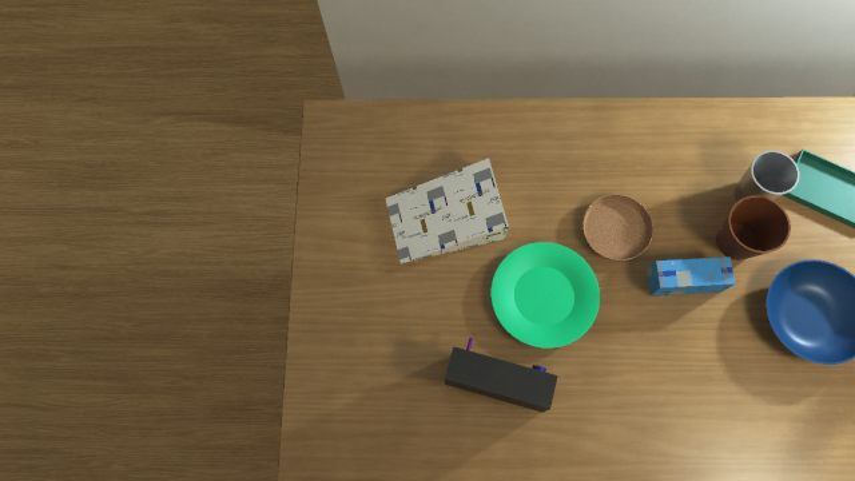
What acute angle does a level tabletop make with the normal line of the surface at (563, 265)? 68°
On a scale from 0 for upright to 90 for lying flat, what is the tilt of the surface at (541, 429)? 90°
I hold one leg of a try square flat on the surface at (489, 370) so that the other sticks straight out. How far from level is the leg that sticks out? 90°
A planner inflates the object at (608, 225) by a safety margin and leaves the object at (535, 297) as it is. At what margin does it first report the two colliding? 0.02 meters
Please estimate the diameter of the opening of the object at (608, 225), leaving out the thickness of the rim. 0.11 meters
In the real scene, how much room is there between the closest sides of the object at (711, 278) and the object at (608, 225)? 0.02 meters
